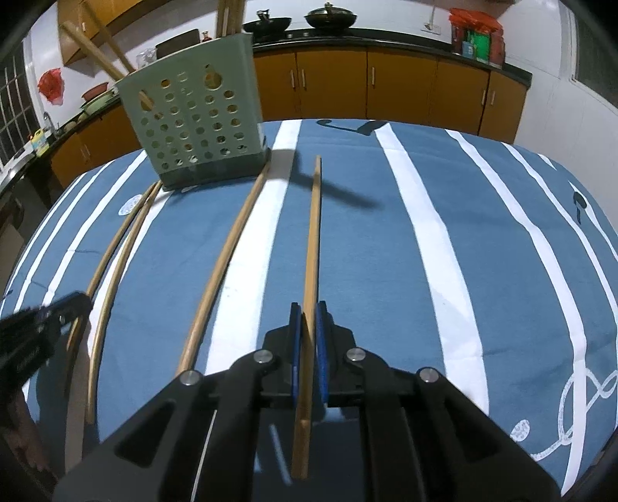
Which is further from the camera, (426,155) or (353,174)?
(426,155)

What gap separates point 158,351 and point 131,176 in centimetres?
30.3

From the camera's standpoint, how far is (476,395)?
8.9cm

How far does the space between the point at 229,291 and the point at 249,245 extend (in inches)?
1.56

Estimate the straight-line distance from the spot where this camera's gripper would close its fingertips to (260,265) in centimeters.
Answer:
5.2

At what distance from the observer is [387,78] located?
3.326 ft

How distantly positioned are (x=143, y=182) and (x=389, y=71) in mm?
1335

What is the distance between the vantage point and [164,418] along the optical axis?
4.6 cm

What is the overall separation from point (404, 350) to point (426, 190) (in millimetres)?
155

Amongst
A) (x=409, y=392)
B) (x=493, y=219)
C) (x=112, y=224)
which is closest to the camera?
(x=409, y=392)

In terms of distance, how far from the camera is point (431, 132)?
0.30m

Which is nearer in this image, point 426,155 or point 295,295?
point 295,295

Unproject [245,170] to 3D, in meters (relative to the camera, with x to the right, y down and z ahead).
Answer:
(-0.065, -0.084, 0.230)

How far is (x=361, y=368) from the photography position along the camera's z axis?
69mm

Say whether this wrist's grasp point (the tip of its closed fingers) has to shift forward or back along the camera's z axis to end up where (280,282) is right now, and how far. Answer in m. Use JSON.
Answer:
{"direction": "forward", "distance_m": 0.020}

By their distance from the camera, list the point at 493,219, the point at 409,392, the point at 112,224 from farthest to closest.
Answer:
the point at 112,224 > the point at 493,219 > the point at 409,392

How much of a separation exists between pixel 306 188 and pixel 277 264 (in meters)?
0.09

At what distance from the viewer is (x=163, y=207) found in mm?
215

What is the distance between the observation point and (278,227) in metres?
0.18

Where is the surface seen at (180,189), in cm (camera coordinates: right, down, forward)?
(-14.4, -7.1, 23.5)

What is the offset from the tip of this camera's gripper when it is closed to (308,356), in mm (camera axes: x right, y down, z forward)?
(-1, 16, -17)

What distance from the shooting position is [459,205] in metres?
0.19

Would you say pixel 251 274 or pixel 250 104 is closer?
pixel 251 274

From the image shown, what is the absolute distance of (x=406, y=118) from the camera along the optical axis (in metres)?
1.20

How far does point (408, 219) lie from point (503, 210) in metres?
0.12

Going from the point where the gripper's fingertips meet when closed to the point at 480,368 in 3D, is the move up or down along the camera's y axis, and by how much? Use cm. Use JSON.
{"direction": "down", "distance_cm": 3.2}

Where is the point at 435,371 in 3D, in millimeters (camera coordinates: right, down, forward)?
(42, 39, 63)
